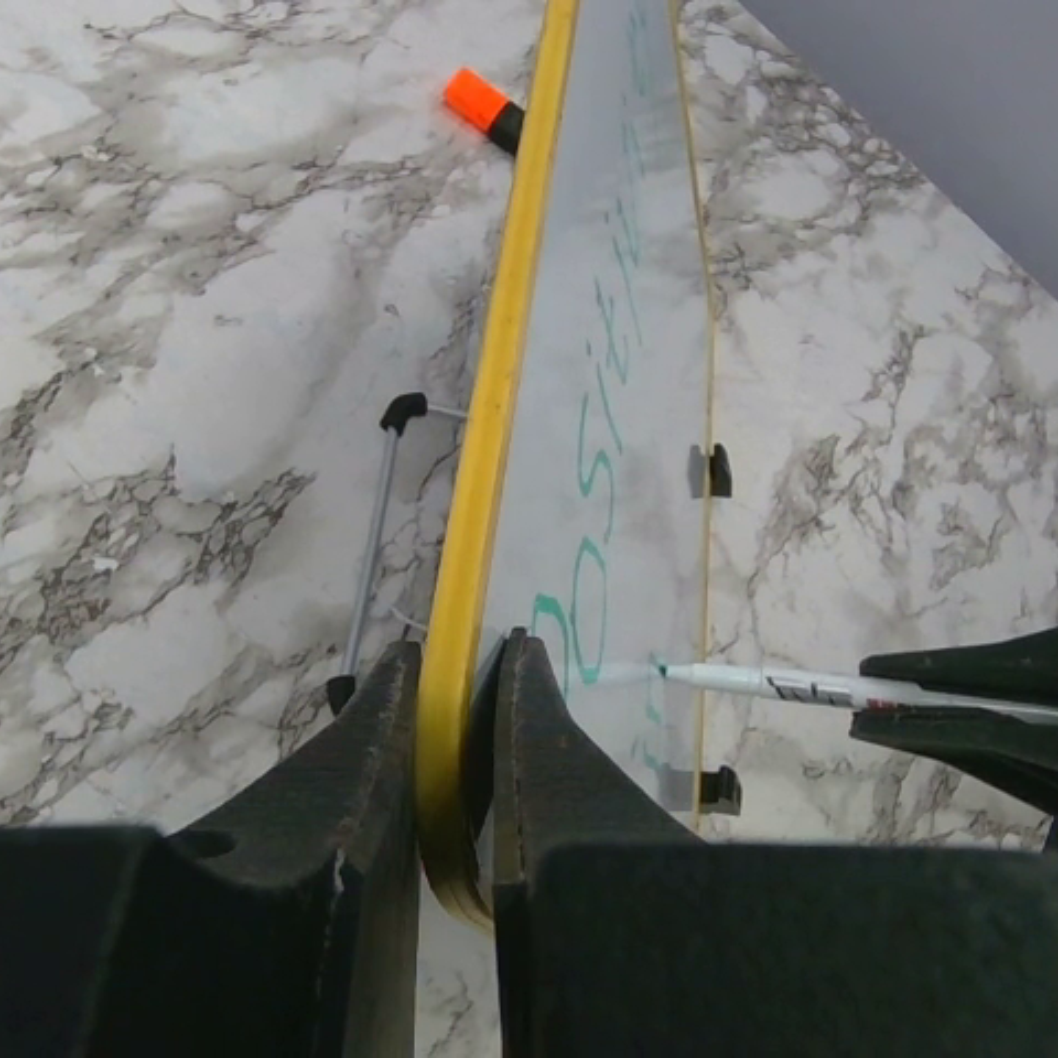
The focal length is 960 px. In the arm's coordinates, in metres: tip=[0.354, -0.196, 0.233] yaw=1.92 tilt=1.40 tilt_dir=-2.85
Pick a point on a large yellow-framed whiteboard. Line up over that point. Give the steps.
Large yellow-framed whiteboard: pixel (574, 545)
Going straight down, the gripper lands at: (463, 660)
Error right in the image: about 0.028 m
Error up in the image: about 0.035 m
Image right, in the arm's axes = (cos(yaw), sin(yaw)) = (cos(1.92), sin(1.92)) = (-0.342, 0.940)
Image up, in the arm's axes = (-sin(yaw), cos(yaw)) = (-0.940, -0.342)
Move = error right * image right + error up * image up = 0.028 * (-0.342, 0.940) + 0.035 * (-0.940, -0.342) = (-0.042, 0.014) m
Target = tip + move = (0.354, -0.196) + (-0.042, 0.014) = (0.312, -0.182) m
Distance to move = sqrt((-0.042)^2 + 0.014^2) = 0.044 m
Lined up before the move (within 0.02 m)? 0.044 >= 0.02, so no
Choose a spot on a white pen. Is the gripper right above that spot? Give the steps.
White pen: pixel (821, 688)
Going straight down, the gripper lands at: (463, 660)
Error right in the image: about 0.145 m
Error up in the image: about 0.046 m, ignoring height (the point only appears below the landing spot because of the viewpoint)
Image right, in the arm's axes = (cos(yaw), sin(yaw)) = (cos(1.92), sin(1.92)) = (-0.342, 0.940)
Image up, in the arm's axes = (-sin(yaw), cos(yaw)) = (-0.940, -0.342)
Move = error right * image right + error up * image up = 0.145 * (-0.342, 0.940) + 0.046 * (-0.940, -0.342) = (-0.093, 0.121) m
Target = tip + move = (0.354, -0.196) + (-0.093, 0.121) = (0.261, -0.075) m
Distance to move = sqrt((-0.093)^2 + 0.121^2) = 0.153 m
Lined up (within 0.02 m)? 0.153 >= 0.02, so no
